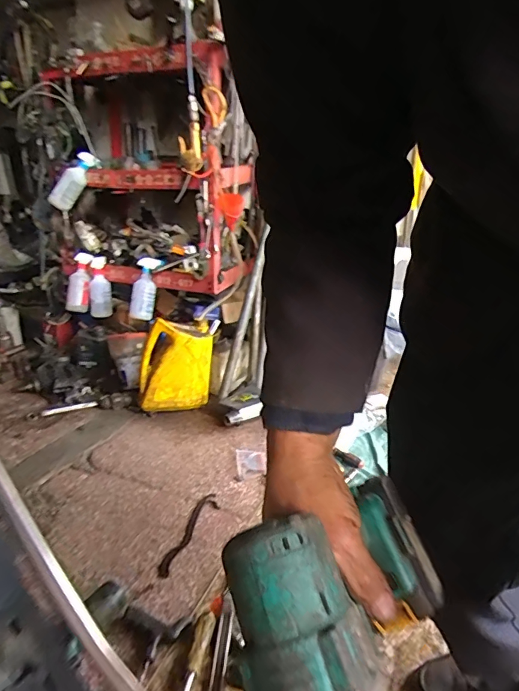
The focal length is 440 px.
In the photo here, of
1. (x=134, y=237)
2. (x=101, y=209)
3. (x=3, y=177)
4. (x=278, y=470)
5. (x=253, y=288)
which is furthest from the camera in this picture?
(x=3, y=177)

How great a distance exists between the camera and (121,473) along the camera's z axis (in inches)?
46.59

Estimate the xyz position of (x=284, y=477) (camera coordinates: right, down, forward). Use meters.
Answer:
(0.016, 0.086, 0.286)

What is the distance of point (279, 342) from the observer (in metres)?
0.30

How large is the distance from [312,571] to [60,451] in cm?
123.0

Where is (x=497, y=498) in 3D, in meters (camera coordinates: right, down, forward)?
(0.231, 0.149, 0.430)

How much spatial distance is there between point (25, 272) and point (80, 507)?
137.0cm

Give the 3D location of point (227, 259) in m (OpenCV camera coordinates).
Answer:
(-0.122, -0.328, 1.683)

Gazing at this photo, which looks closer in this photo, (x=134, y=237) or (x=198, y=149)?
(x=198, y=149)

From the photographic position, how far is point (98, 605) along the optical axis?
75.1 cm

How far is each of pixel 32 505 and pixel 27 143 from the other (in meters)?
1.31

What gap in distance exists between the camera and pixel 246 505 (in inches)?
42.03

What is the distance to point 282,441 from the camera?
0.30 meters

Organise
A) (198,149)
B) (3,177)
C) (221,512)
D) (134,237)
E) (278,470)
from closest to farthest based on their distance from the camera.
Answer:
1. (278,470)
2. (221,512)
3. (198,149)
4. (134,237)
5. (3,177)

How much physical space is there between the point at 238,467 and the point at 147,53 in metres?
1.30

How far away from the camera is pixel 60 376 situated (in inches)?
62.40

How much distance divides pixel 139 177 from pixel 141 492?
105.8cm

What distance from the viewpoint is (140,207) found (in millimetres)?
2032

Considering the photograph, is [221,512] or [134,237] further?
[134,237]

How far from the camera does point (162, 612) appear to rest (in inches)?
31.33

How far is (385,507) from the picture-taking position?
0.36 metres

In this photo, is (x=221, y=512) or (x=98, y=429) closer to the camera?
(x=221, y=512)

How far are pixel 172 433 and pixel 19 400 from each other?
2.067ft
